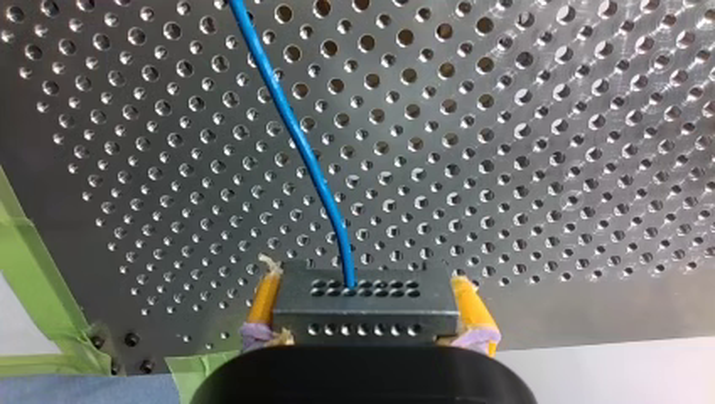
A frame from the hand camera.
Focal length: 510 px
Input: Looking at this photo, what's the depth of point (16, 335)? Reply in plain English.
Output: It's about 396 mm away.
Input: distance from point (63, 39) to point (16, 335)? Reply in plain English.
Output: 253 mm
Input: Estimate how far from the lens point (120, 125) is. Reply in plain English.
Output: Looks like 294 mm.
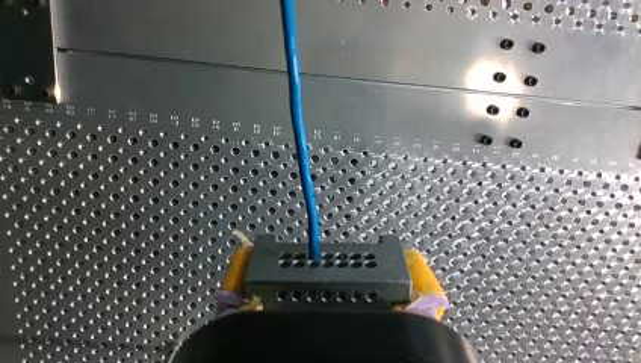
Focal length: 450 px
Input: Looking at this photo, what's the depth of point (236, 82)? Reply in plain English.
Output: It's about 433 mm away.
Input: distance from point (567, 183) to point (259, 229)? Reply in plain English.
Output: 322 mm
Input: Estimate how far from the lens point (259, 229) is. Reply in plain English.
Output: Looks like 480 mm.
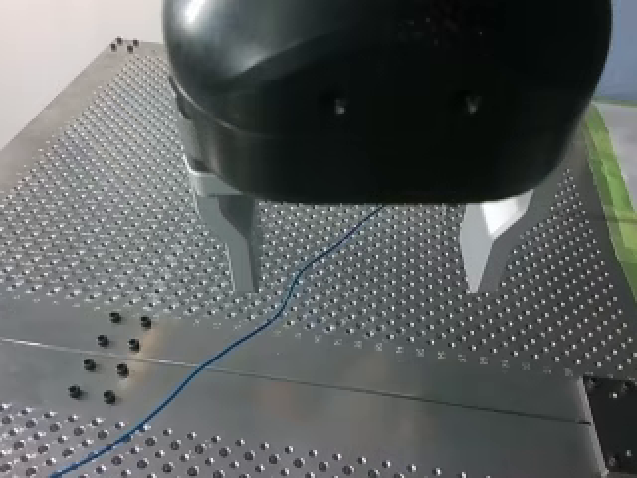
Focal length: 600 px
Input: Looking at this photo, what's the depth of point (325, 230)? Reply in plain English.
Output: It's about 719 mm away.
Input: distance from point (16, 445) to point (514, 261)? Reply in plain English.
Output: 530 mm
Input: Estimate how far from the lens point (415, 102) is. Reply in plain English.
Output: Looks like 83 mm.
